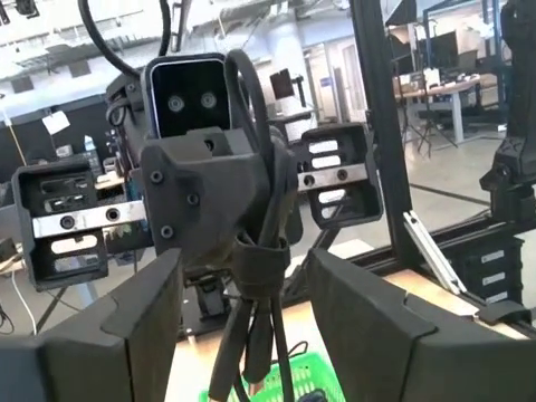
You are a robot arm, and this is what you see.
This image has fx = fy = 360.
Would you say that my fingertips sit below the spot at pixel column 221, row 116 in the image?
yes

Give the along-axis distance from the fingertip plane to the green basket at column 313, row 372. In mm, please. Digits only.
237

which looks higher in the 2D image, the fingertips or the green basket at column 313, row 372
the fingertips

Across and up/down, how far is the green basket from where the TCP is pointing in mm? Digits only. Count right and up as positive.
105, -277

